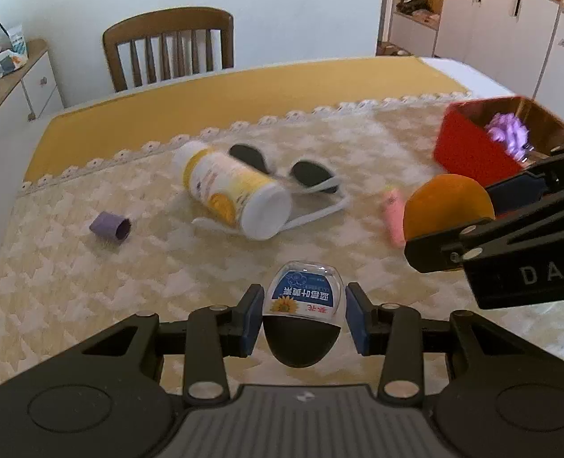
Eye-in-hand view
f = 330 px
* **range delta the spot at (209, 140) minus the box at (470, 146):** 79 mm.
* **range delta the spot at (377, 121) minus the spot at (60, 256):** 133 mm.
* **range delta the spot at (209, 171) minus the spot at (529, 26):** -1090 mm.
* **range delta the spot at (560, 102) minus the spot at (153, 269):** 1122 mm.
